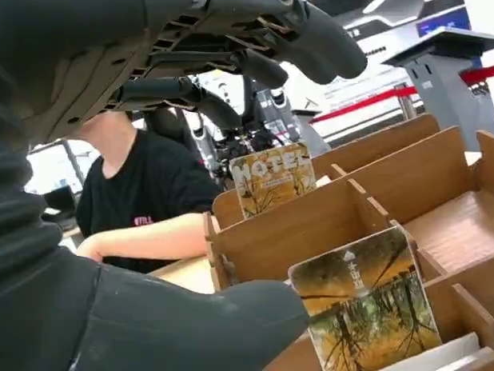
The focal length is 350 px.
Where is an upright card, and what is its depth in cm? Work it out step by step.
Position in the image: (272, 178)
Opposite edges: (237, 189), (313, 167)
Size in pixels = √((313 - 237)² + (189 - 167)²) = 79 px
True size ≈ 5.4 cm
Distance = focal length × true size / size in pixels = 350 × 5.4 / 79 = 23.9 cm
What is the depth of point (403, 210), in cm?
25.5
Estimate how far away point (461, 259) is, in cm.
20.4
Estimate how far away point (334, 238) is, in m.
0.24
